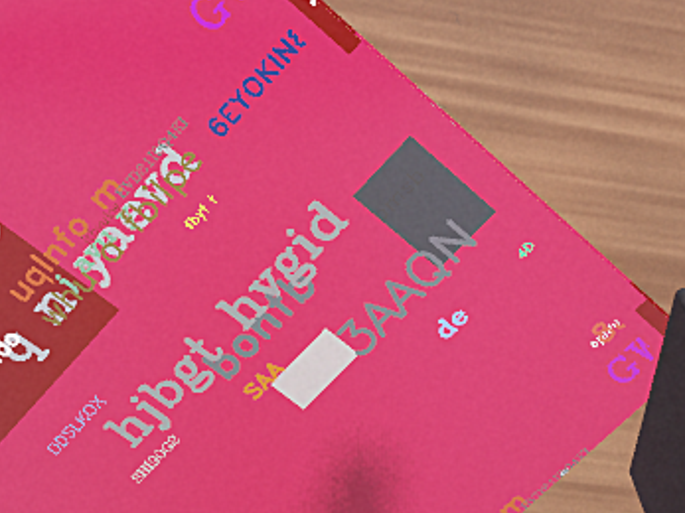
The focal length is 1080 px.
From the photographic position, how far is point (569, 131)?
208mm

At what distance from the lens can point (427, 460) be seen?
8.77 inches

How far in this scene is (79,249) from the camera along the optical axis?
19.8cm

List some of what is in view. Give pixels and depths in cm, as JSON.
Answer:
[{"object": "book", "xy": [50, 229], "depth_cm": 19.5}]

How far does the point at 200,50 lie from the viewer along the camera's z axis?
0.609ft

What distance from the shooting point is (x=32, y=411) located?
0.21m

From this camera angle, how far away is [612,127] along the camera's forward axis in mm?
209

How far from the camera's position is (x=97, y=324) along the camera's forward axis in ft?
0.67
